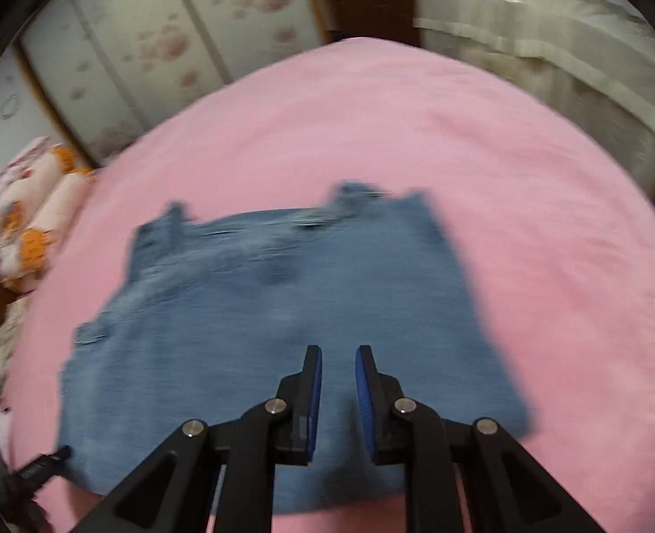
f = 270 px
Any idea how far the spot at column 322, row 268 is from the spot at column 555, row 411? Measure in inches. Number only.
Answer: 9.1
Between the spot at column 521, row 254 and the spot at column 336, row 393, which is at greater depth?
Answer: spot at column 521, row 254
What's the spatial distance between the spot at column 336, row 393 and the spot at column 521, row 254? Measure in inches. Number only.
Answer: 7.9
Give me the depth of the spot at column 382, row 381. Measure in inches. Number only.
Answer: 3.7
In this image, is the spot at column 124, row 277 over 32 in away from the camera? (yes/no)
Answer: no
